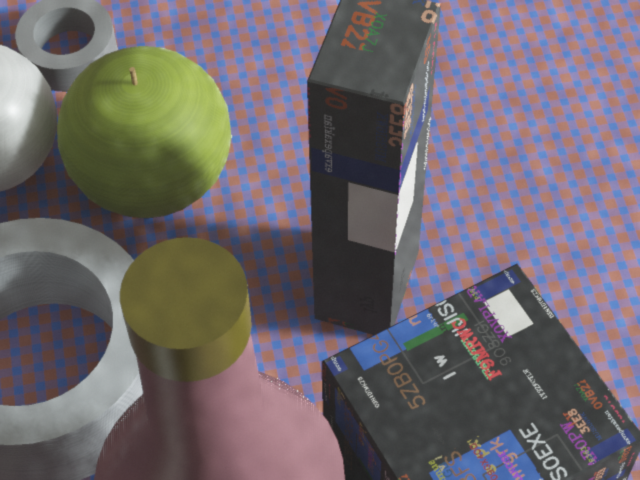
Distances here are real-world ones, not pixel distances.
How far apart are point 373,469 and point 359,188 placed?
146 millimetres

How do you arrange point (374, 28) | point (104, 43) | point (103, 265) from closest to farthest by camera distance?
point (374, 28), point (103, 265), point (104, 43)

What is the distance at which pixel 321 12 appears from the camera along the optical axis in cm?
77.0

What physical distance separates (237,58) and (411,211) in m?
0.181

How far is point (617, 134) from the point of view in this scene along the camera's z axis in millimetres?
725

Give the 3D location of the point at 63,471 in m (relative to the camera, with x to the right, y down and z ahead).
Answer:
(-0.111, 0.100, 0.618)

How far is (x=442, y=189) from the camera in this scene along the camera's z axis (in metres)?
0.709

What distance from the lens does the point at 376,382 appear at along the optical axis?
0.448 metres

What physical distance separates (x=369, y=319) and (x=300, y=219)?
0.073 m

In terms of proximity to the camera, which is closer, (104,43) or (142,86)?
(142,86)

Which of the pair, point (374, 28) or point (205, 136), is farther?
point (205, 136)

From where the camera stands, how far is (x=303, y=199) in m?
0.707

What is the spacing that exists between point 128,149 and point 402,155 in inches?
6.16

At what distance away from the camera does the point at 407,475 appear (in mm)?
432

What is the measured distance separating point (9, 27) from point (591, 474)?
454 millimetres

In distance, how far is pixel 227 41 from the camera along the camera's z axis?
2.494 ft

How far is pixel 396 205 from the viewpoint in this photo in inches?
22.33

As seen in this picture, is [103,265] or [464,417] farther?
[103,265]

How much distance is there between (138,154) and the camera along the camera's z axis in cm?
64.4

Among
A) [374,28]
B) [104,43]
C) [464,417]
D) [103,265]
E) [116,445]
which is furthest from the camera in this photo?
[104,43]

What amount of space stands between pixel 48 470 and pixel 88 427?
3.4 centimetres

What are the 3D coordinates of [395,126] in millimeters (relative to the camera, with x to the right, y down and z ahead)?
(28, -42, 523)

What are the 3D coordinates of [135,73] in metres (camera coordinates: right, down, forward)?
(-0.083, -0.075, 0.643)
